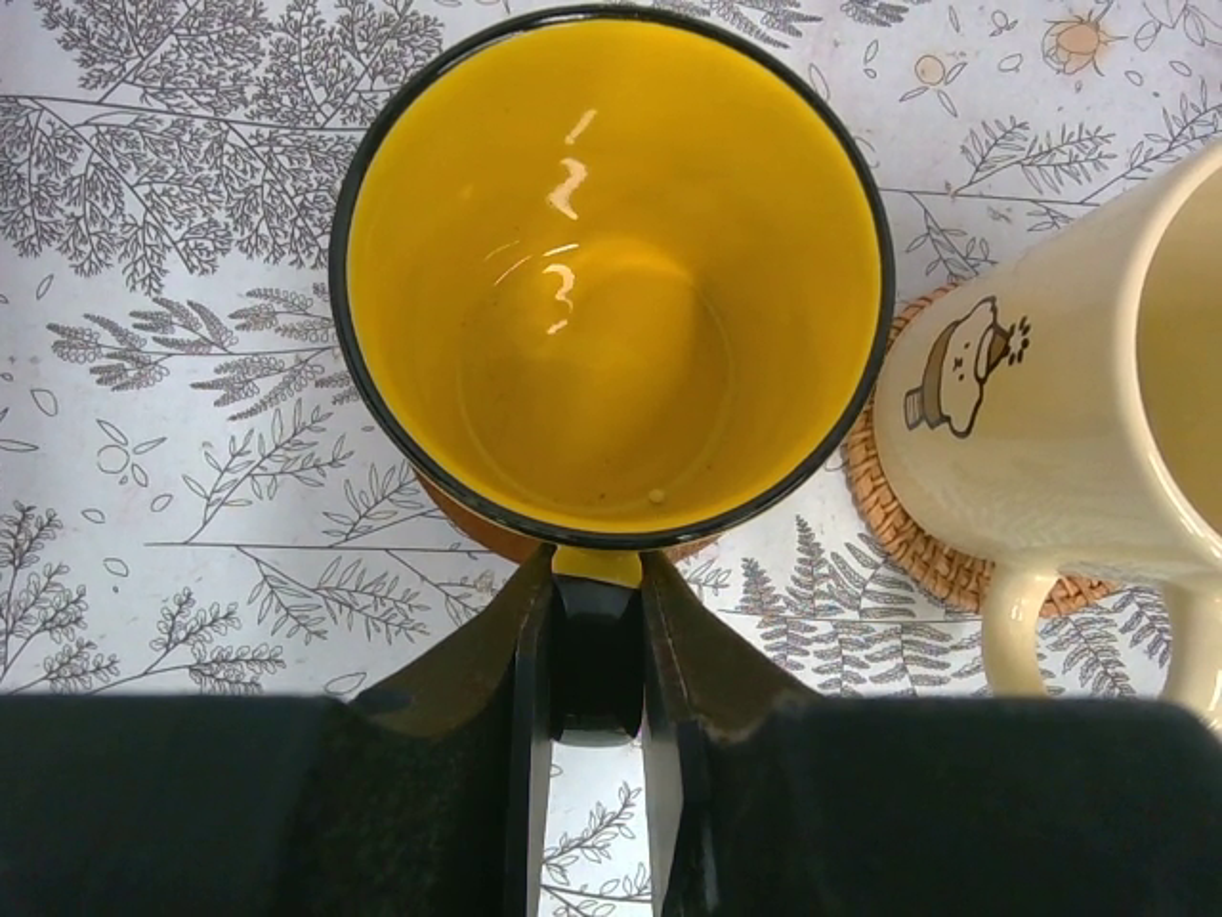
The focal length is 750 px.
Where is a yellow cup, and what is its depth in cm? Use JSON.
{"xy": [613, 247], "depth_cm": 17.6}
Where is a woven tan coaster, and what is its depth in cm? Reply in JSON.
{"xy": [951, 574], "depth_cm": 20.6}
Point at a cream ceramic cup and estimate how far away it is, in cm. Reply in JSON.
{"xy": [1051, 396], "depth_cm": 12.8}
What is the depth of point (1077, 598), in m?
0.207
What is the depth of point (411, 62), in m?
0.211
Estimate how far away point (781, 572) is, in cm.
20.9
